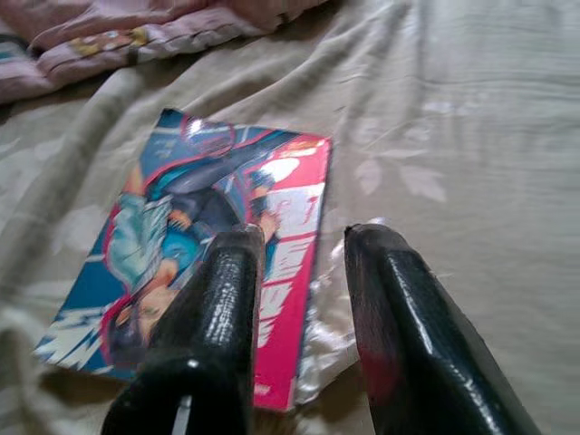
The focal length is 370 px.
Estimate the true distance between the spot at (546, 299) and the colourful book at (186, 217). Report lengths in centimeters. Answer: 24.9
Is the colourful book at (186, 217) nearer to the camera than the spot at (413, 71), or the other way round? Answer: colourful book at (186, 217)
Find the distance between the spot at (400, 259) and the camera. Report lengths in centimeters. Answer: 7.2
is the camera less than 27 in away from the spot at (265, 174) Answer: yes
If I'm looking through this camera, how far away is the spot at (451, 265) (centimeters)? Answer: 24.9
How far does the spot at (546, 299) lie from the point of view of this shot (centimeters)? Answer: 23.4
